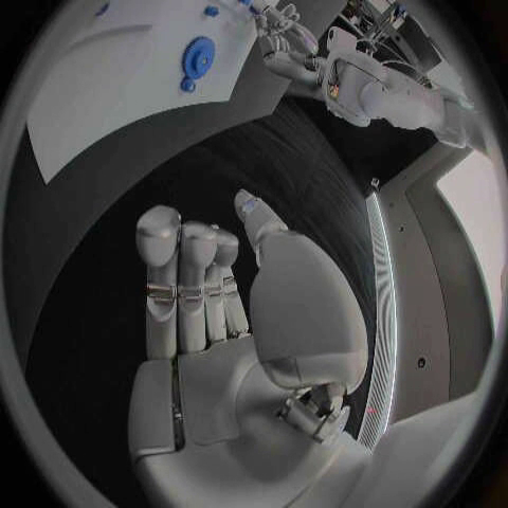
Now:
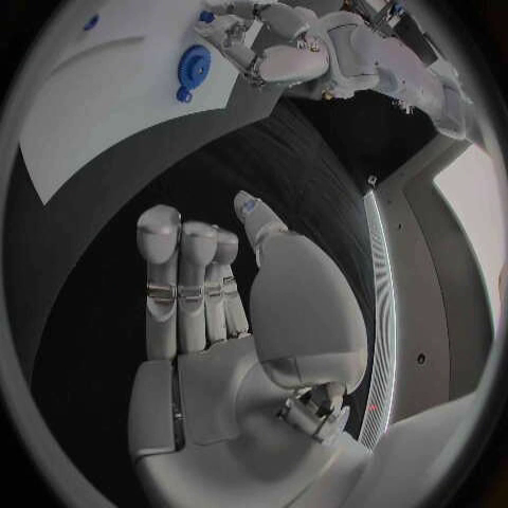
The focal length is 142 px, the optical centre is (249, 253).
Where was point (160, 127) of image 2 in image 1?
[163, 116]
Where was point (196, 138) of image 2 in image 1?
[199, 130]
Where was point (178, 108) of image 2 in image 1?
[182, 98]
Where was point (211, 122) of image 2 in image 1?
[214, 115]
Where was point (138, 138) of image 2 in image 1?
[141, 125]
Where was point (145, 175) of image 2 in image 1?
[147, 163]
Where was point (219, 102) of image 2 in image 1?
[223, 94]
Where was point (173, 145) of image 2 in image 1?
[175, 135]
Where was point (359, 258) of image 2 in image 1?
[360, 259]
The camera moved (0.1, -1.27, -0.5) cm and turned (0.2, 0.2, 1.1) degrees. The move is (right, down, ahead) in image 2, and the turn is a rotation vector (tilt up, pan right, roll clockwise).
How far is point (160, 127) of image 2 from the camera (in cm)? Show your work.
In image 1: (163, 116)
Lens distortion: too large to triangulate
Estimated depth ~ 18.5 cm
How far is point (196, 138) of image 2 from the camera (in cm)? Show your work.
In image 1: (199, 130)
Lens distortion: too large to triangulate
Estimated depth ~ 30.3 cm
